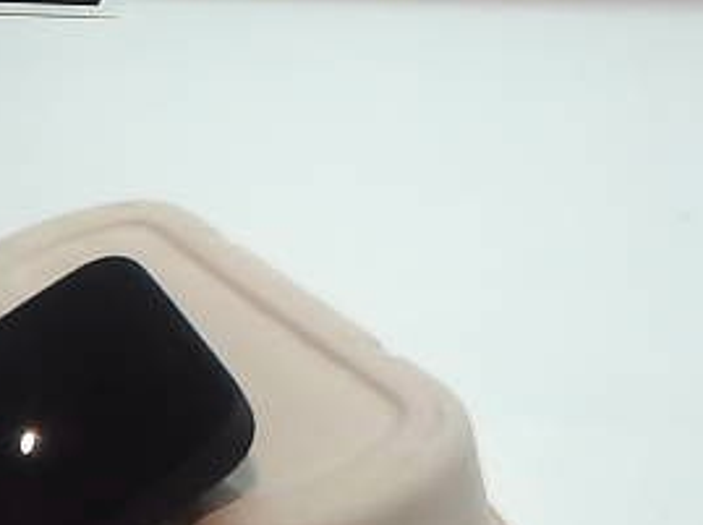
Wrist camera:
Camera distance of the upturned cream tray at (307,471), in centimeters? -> It's about 27.2 cm away.
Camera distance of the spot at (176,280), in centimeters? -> It's about 33.5 cm away.
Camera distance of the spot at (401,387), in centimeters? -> It's about 29.9 cm away.
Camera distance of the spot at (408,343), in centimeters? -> It's about 40.2 cm away.
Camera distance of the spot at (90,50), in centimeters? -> It's about 60.9 cm away.
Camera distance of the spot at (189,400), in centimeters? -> It's about 26.3 cm away.
